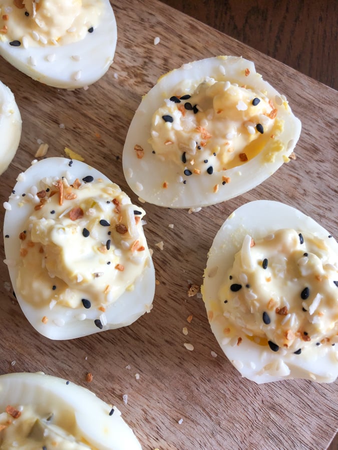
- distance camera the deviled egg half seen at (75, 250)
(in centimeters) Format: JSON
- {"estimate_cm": 18.7}
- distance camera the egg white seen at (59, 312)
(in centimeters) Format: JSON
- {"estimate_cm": 19.5}
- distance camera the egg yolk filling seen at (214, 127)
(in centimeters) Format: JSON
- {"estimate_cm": 19.7}
